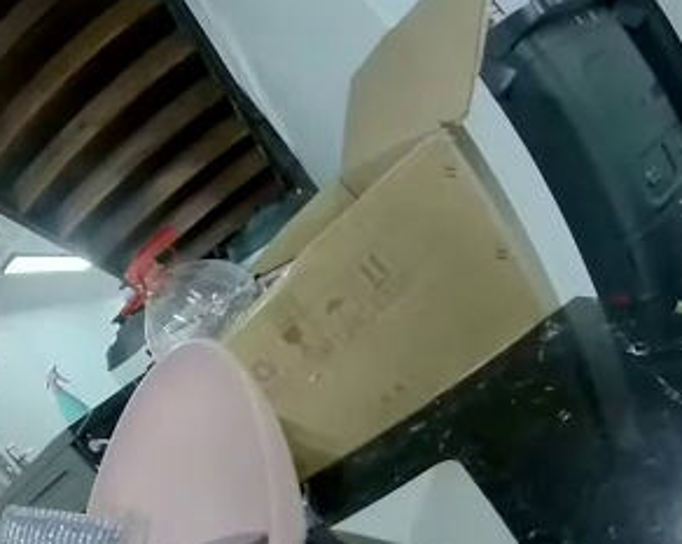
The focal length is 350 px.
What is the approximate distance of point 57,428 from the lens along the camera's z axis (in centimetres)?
202.0

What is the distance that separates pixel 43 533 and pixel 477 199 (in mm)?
512

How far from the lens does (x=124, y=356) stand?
124.3cm

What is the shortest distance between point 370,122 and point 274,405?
22.81 inches

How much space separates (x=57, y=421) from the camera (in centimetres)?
206.4

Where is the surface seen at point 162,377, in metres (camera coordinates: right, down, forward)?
(-0.103, 0.057, 0.181)

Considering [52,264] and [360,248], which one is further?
[52,264]

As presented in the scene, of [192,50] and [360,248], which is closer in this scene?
[360,248]

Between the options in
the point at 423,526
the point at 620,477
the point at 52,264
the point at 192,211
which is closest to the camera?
the point at 620,477

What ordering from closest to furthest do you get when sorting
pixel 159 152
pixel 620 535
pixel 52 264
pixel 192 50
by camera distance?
pixel 620 535 < pixel 192 50 < pixel 159 152 < pixel 52 264

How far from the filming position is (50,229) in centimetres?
159.1

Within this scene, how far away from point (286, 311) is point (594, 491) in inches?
13.79

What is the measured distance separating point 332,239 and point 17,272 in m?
3.211

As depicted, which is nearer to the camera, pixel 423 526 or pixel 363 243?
pixel 423 526

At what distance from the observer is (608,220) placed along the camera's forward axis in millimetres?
785

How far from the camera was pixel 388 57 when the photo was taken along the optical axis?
648 millimetres

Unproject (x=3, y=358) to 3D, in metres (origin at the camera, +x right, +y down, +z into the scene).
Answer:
(-2.640, 0.521, 2.008)

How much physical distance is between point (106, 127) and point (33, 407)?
2123 mm

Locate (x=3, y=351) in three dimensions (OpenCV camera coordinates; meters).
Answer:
(-2.680, 0.473, 2.052)

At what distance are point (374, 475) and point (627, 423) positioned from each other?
28.0 cm

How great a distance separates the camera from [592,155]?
0.766m

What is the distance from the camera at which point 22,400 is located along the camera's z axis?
191.1 cm

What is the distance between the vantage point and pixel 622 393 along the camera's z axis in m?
0.268
